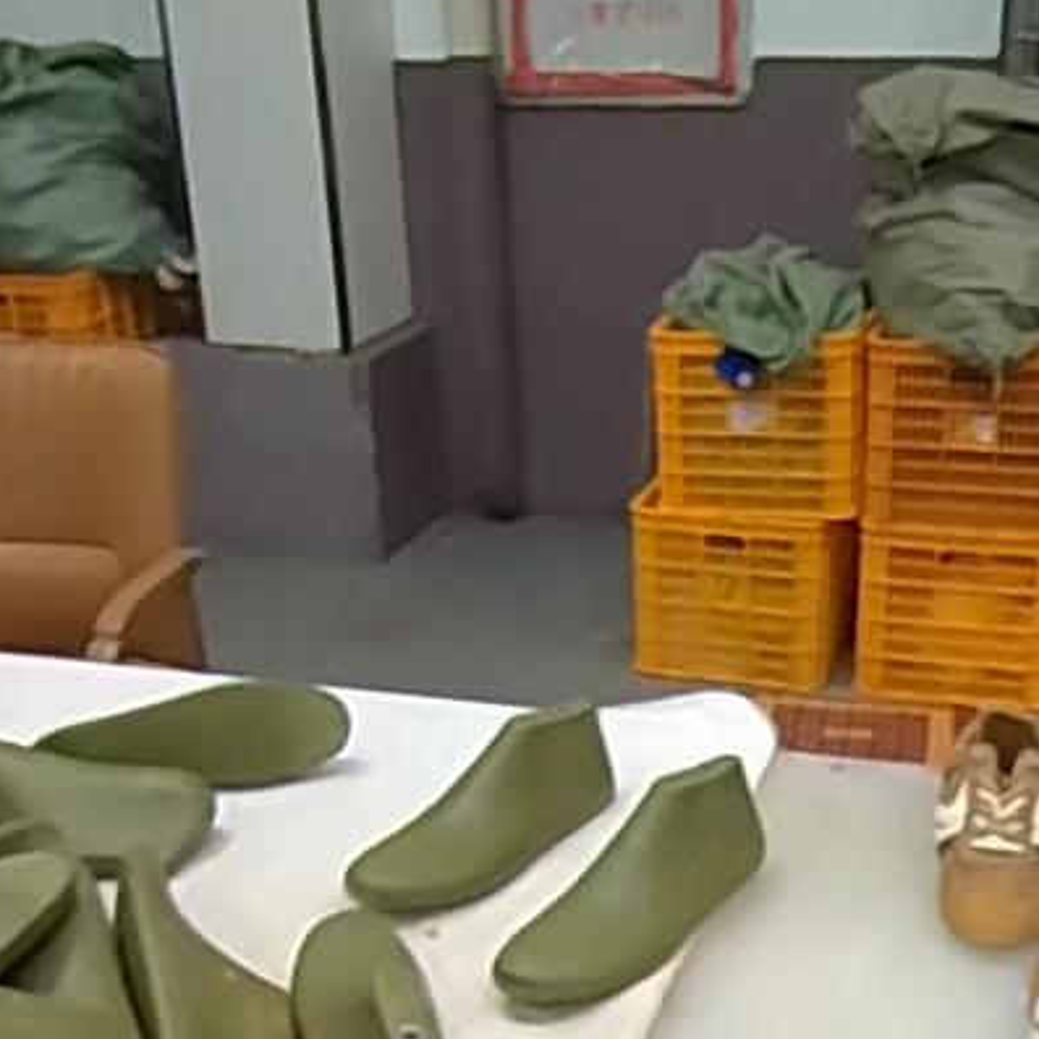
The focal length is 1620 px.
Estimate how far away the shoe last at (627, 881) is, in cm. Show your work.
Endpoints: (742, 763), (516, 1008)
True span ≈ 23.4 cm
Apparent span = √((742 − 516)² + (1008 − 763)²) = 333 px
Distance from the camera = focal length × true span ÷ apparent span = 1620 × 23.4 ÷ 333 = 113.8 cm
